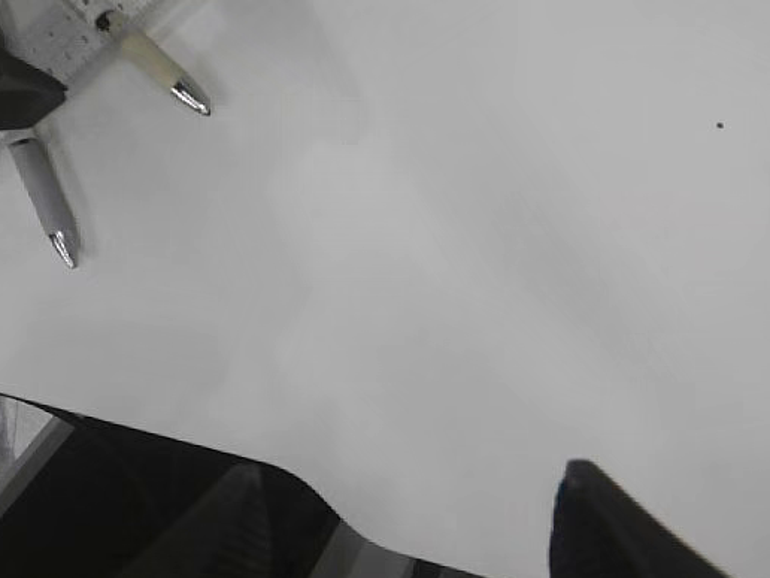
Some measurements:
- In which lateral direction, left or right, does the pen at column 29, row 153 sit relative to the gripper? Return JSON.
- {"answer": "left"}
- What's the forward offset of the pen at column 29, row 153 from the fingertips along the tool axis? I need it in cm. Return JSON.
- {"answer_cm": 22}
